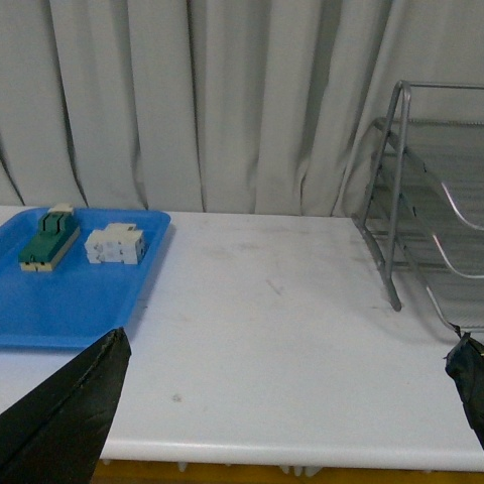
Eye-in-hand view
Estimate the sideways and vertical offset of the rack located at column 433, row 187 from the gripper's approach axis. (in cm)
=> Right: 19.0 cm, down: 9.0 cm.
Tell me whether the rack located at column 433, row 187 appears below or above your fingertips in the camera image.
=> Above.
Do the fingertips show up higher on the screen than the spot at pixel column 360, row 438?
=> Yes.
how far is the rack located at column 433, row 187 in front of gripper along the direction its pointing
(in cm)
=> 33.0 cm.
